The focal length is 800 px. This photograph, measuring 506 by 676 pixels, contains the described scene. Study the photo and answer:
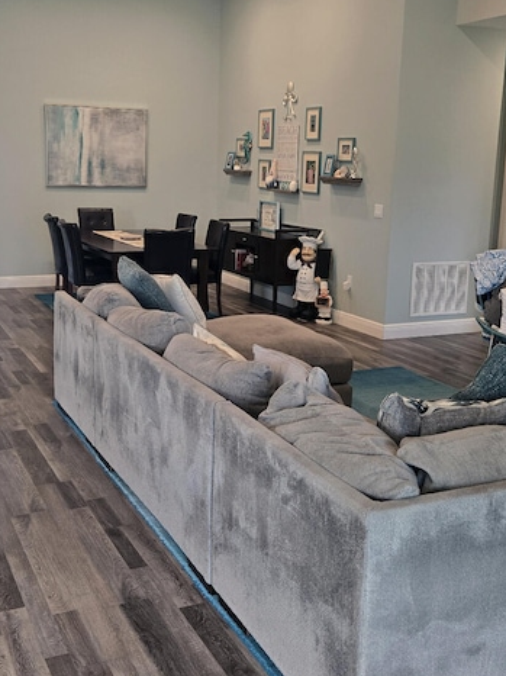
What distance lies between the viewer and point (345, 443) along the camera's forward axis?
2.16 meters

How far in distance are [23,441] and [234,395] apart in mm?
1947

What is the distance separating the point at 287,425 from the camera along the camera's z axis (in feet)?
7.82

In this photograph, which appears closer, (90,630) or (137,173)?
(90,630)

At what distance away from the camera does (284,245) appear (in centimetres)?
763

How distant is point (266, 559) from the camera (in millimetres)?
2339

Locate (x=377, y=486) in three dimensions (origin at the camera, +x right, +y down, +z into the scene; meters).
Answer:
(0.30, 0.36, 1.97)

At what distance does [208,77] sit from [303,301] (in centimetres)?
365

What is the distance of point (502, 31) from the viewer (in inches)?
268

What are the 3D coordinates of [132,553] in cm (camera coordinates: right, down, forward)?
(-47, 83, 314)

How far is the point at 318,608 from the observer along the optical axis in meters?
2.08

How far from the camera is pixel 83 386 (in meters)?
4.11

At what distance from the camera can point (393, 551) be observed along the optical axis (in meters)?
1.89

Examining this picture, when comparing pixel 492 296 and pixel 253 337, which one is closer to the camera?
pixel 253 337

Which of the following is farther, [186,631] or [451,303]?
[451,303]

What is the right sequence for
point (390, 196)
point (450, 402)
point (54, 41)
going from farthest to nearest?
1. point (54, 41)
2. point (390, 196)
3. point (450, 402)

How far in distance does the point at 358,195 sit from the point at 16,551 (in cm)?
491

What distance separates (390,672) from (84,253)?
647 cm

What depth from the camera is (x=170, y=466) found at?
9.86 ft

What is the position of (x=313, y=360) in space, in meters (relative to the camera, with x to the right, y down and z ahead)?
(0.34, 0.12, 4.46)

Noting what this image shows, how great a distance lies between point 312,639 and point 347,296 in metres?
5.51

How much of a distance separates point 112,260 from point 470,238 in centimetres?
325

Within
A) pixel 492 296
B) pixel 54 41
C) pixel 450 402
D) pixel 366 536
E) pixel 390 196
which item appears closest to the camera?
pixel 366 536
